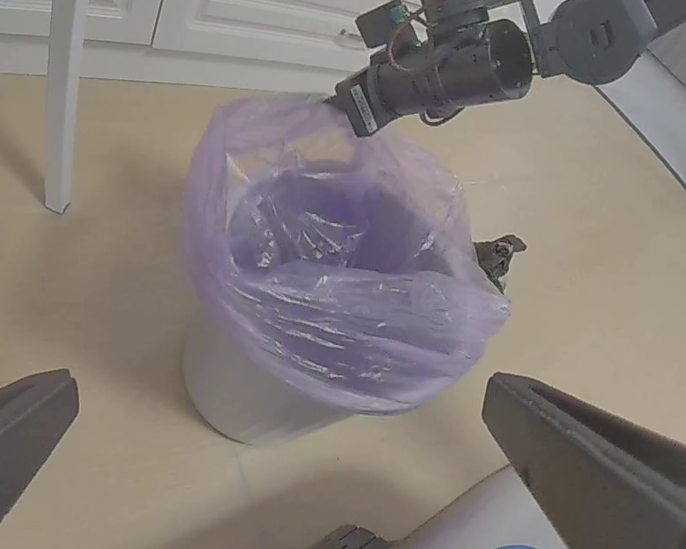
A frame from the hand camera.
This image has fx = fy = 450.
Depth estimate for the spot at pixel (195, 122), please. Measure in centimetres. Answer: 70.5 centimetres
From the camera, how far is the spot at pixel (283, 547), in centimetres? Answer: 45.1 centimetres
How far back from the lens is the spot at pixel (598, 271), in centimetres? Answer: 106.3 centimetres
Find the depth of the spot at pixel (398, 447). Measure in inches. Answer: 22.7 inches
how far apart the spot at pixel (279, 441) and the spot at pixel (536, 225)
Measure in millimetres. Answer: 810 millimetres
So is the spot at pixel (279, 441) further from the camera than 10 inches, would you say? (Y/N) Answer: Y
